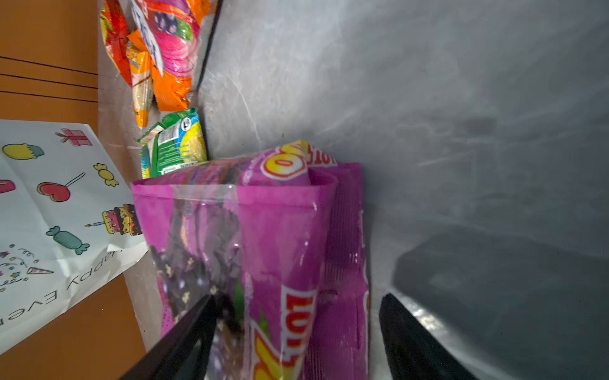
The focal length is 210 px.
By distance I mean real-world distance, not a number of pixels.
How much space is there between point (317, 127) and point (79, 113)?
28.18 inches

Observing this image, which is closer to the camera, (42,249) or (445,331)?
(445,331)

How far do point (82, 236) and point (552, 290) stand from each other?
1.278 ft

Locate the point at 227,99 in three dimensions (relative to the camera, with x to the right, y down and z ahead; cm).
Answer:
(-5.6, -6.4, 17.3)

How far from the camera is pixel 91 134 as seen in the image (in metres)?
0.343

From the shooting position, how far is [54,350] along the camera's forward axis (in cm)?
50.1

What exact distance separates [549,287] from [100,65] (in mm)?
687

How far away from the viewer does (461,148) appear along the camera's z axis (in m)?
0.080

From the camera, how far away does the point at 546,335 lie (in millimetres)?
73

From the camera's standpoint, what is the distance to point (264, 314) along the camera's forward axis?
7.7 cm

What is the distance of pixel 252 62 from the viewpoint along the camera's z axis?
14.8 cm

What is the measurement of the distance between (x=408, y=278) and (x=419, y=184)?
42 mm

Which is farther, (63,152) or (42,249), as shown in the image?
(63,152)

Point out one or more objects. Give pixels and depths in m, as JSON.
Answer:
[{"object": "green-white bag", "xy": [174, 145], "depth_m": 0.198}, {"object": "table", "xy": [445, 98], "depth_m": 0.082}, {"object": "purple grape bag", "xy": [263, 246], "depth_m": 0.077}]

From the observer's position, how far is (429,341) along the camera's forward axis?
0.217ft

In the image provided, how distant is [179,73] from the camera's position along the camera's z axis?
172 millimetres

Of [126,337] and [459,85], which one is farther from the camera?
[126,337]

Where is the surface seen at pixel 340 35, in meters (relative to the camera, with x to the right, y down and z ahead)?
(0.022, -0.068, 0.105)
